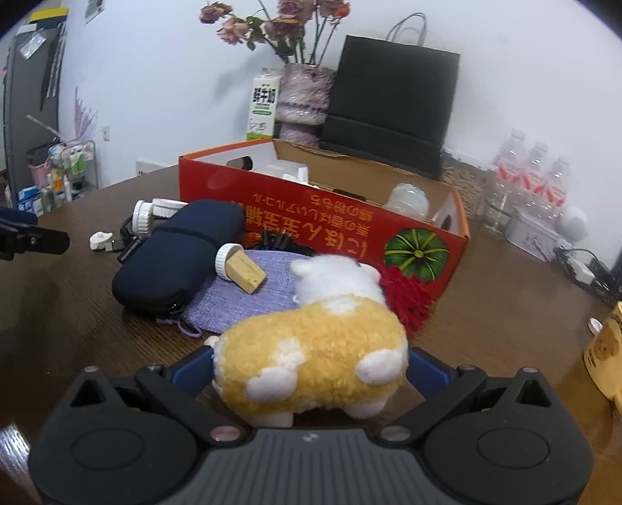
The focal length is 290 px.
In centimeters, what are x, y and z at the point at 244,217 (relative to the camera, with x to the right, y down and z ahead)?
(-6.3, -5.9, 26.0)

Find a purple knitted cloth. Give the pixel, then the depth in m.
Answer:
[249, 299], 0.221 m

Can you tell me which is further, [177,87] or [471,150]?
[177,87]

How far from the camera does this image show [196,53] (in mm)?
726

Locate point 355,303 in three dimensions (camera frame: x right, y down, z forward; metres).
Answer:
(0.018, 0.009, 0.122)

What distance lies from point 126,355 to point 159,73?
123.0cm

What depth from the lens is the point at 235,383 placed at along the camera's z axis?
4.03 inches

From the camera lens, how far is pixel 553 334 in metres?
0.251

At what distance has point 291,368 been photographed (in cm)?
10.4

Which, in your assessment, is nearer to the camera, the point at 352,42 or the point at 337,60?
the point at 352,42

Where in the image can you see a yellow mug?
(607,361)

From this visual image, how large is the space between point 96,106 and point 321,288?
1905 millimetres

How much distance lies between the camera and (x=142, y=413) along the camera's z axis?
0.183ft

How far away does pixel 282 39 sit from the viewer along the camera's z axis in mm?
505

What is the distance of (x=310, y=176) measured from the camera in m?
0.489

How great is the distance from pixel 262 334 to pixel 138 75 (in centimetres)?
145.1

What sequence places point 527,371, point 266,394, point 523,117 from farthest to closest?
1. point 523,117
2. point 266,394
3. point 527,371

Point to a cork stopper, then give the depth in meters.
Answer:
[241,268], 0.221 meters

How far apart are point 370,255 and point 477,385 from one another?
0.669 feet

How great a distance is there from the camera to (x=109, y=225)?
0.972 ft
